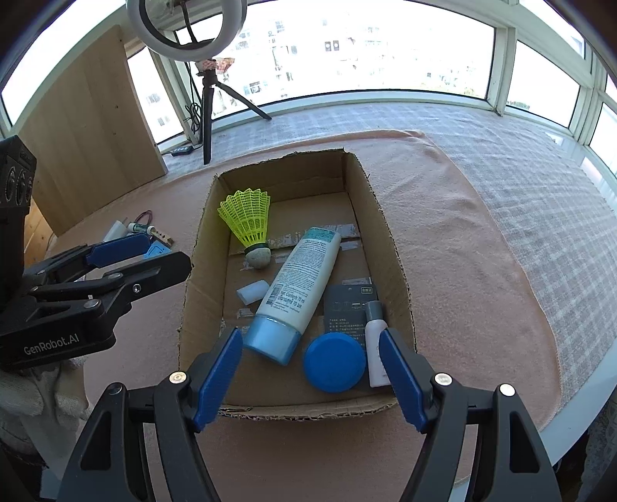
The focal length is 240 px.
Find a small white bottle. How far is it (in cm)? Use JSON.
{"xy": [376, 324], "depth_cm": 18.7}
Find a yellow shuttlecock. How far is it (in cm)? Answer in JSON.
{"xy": [243, 211], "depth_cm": 23.9}
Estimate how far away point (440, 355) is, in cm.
18.7
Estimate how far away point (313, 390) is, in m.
0.19
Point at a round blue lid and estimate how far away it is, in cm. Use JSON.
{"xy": [335, 360], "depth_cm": 17.7}
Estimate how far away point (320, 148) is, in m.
0.37
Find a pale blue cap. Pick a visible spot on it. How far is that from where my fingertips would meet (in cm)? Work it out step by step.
Where the fingertips would meet: at (311, 333), depth ≈ 12.9 cm
Pale blue cap: at (268, 337), depth ≈ 18.1 cm
Ahead = object depth − fingertip depth = 18.1 − 12.9 = 5.2 cm
Right of the fingertips ≈ -3.3 cm
Down from the fingertips ≈ 1.8 cm
Distance = √(ahead² + right² + down²) = √(5.2² + (-3.3)² + 1.8²) = 6.4 cm
